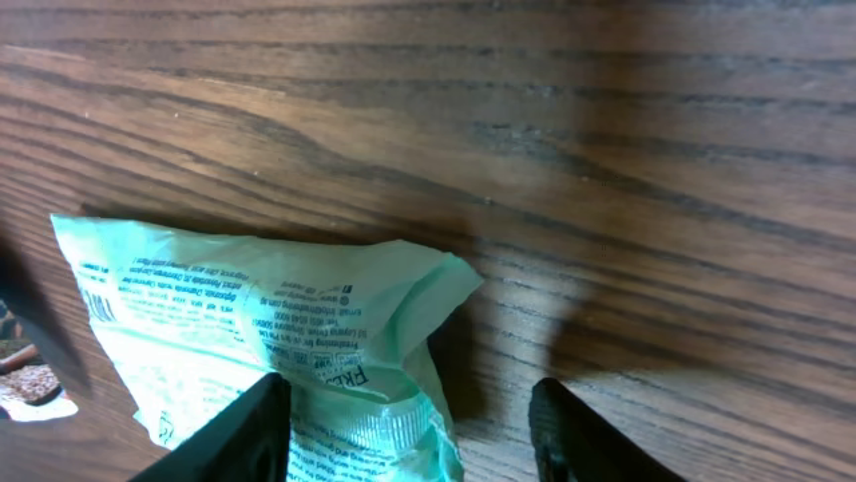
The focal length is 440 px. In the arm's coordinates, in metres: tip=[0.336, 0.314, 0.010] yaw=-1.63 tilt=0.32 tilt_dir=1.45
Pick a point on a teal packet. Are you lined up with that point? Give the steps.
Teal packet: pixel (221, 308)
Where the gripper would land: (423, 398)
Gap right in the picture ≈ -0.040 m
Gap up in the picture ≈ 0.021 m
Picture right, in the arm's axes = (cos(yaw), sin(yaw)) = (cos(-1.63), sin(-1.63)) = (-0.059, -0.998)
Picture up, in the arm's axes = (-sin(yaw), cos(yaw)) = (0.998, -0.059)
Move = gap right × picture right + gap up × picture up = -0.040 × (-0.059, -0.998) + 0.021 × (0.998, -0.059) = (0.023, 0.039) m
Goal = tip + move = (0.336, 0.314) + (0.023, 0.039) = (0.359, 0.353) m
Length of the move = √(0.023² + 0.039²) = 0.045 m
Lined up (within 0.02 m)? 0.045 ≥ 0.02, so no
